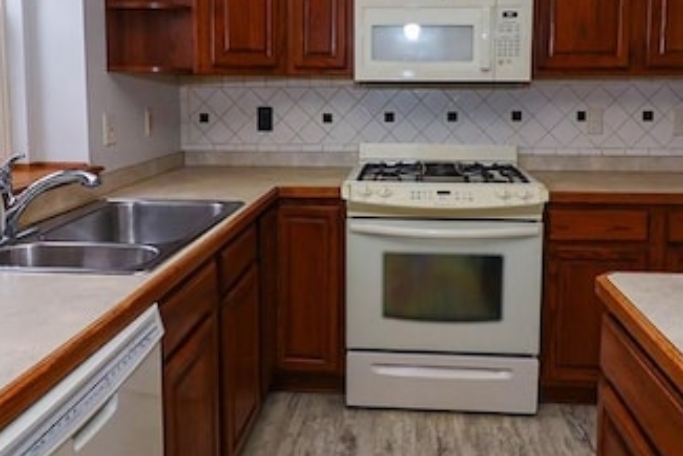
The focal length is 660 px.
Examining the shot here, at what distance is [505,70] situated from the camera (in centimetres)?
263

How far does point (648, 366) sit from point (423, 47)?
5.97ft

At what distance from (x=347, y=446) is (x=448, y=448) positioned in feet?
1.18

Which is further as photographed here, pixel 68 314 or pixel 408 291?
pixel 408 291

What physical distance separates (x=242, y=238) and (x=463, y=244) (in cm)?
84

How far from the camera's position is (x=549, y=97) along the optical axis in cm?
303

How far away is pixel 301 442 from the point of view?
8.19 ft

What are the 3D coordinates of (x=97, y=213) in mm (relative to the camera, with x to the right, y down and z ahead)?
(-797, -56, 2208)

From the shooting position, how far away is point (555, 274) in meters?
2.60

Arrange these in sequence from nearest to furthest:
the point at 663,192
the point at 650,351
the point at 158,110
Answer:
the point at 650,351 → the point at 663,192 → the point at 158,110

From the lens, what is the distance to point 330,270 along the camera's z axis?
2698 mm

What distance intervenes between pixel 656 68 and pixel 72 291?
7.94 ft

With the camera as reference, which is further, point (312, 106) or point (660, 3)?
point (312, 106)

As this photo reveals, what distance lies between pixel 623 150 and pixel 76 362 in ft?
8.78

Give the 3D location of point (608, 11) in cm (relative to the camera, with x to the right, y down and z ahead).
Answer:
(113, -91, 264)

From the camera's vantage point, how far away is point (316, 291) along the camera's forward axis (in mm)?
2724

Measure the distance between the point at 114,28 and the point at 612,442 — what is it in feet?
7.36

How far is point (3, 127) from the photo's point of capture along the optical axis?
2.32 metres

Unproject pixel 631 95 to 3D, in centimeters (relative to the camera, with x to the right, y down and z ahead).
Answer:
(137, -63, 300)

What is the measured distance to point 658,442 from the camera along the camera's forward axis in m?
1.10

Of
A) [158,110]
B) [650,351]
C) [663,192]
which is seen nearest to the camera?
[650,351]

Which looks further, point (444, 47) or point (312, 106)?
point (312, 106)

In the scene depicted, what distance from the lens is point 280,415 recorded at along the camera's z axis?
2.69m
